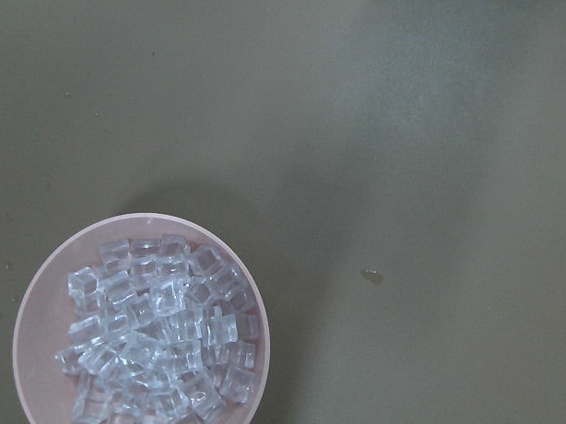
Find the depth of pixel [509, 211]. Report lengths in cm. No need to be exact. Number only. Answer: 40
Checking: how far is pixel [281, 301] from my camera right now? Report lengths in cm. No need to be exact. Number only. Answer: 41
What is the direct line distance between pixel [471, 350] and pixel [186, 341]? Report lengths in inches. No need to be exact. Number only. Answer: 10
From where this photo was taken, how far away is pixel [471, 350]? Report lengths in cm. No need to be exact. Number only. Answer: 39
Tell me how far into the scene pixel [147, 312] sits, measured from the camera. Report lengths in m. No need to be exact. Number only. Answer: 0.36
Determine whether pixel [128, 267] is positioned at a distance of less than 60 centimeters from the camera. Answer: Yes.
